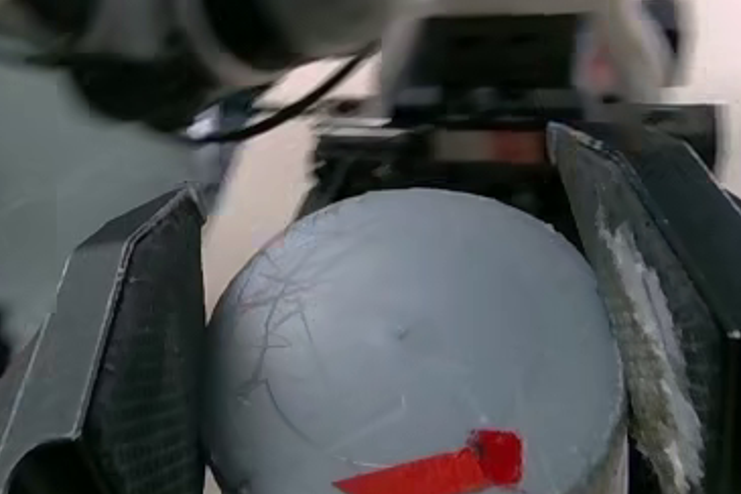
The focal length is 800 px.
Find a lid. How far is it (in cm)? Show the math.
Position in the image: (407, 354)
Opposite edges: (206, 408), (619, 350)
Size in the image = sqrt((619 - 206)^2 + (408 - 350)^2) = 417 px
Actual size: about 4.2 cm
Distance from the camera = focal length * actual size / size in the image = 800 * 4.2 / 417 = 8.1 cm
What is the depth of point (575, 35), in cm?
16.1
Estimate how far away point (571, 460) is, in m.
0.074
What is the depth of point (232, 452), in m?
0.079
